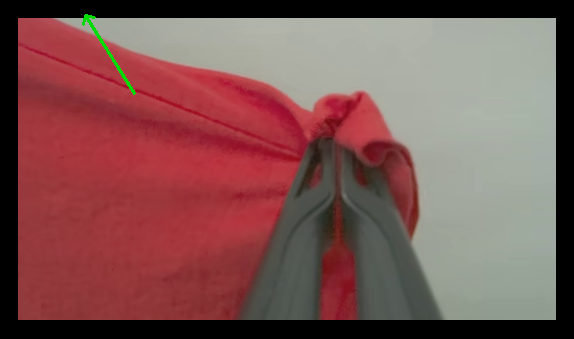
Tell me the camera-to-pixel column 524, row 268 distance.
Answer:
44.1 centimeters.
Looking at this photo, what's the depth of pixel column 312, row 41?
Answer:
41.5 centimeters.
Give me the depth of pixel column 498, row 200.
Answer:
41.1 centimeters.
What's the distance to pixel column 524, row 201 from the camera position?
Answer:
40.1 centimeters.
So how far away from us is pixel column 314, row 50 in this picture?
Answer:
41.5 centimeters.
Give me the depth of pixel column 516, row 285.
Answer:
45.5 centimeters.
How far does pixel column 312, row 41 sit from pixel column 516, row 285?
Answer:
39.2 centimeters.
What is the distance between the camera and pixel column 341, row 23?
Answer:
40.1 centimeters.
